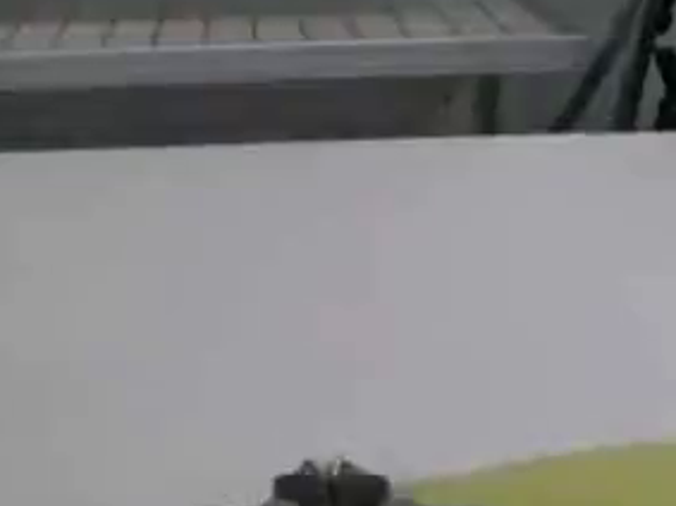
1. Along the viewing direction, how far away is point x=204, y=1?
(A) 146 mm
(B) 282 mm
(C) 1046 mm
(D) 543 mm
(C)
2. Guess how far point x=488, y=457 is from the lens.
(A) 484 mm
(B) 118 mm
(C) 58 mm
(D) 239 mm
(D)
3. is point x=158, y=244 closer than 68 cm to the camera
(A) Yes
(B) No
(A)
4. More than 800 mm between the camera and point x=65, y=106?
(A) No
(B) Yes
(B)
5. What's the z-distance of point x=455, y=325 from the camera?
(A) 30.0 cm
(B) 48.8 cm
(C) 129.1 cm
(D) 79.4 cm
(A)
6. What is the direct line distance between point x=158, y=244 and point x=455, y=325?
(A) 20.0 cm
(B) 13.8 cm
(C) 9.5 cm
(B)
